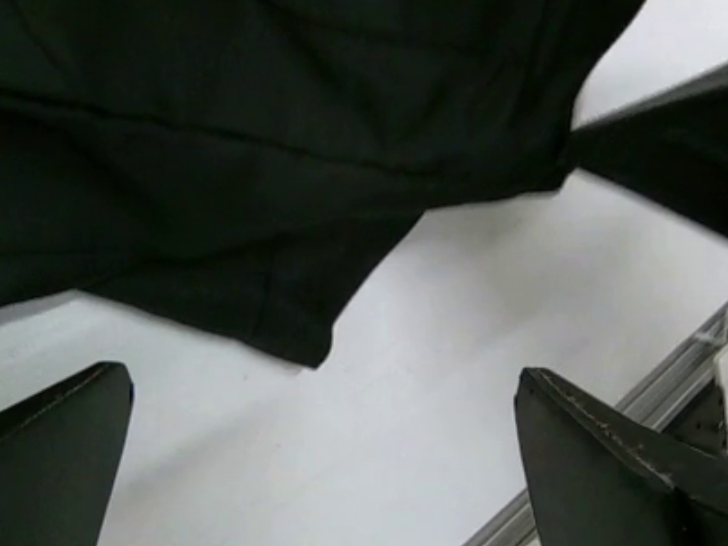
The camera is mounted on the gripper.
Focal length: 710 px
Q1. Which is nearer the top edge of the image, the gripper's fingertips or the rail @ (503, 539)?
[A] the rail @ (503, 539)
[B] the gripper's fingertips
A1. [B] the gripper's fingertips

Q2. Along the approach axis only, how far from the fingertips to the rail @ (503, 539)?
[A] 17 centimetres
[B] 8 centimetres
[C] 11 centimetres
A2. [B] 8 centimetres

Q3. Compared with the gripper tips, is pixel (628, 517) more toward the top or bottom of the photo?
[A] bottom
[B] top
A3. [A] bottom

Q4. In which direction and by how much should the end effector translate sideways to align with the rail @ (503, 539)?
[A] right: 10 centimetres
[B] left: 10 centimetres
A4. [A] right: 10 centimetres

